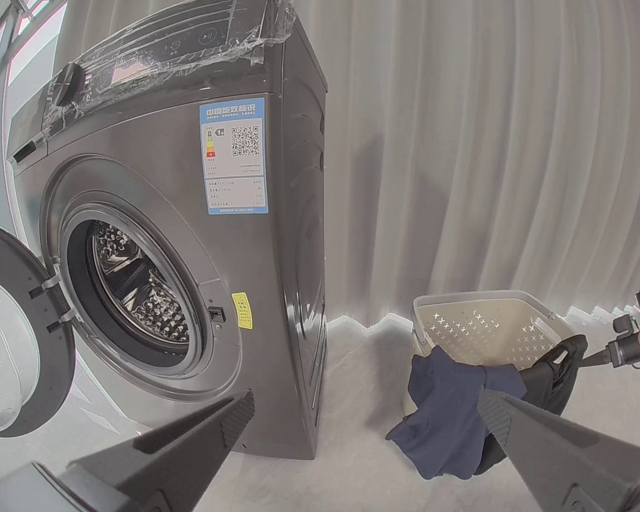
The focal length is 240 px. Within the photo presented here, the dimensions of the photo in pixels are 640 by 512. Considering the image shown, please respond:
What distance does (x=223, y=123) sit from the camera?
0.210 metres

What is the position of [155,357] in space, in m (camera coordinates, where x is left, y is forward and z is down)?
(0.341, 0.425, 0.197)

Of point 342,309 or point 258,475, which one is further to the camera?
point 342,309

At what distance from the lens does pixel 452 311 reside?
21.21 inches

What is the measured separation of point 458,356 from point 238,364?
61.9cm

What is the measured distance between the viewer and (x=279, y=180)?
23.6 cm

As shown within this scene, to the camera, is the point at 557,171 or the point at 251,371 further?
the point at 557,171

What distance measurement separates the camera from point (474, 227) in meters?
0.755

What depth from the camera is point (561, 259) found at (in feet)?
2.261

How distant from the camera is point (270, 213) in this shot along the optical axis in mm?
240

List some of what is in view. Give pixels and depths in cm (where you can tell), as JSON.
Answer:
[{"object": "basket", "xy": [482, 301], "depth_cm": 53.1}, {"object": "washing machine", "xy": [193, 224], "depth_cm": 25.7}, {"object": "drum", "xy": [139, 289]}]

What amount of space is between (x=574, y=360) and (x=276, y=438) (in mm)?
645

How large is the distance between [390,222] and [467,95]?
0.472 m

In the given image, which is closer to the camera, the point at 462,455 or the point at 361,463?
the point at 462,455

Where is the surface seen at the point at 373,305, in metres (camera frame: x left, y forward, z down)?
(-0.204, 0.911, 0.193)

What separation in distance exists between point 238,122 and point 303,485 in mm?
688

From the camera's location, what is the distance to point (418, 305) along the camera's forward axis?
52.4 cm

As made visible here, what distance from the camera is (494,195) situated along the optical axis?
0.671 m
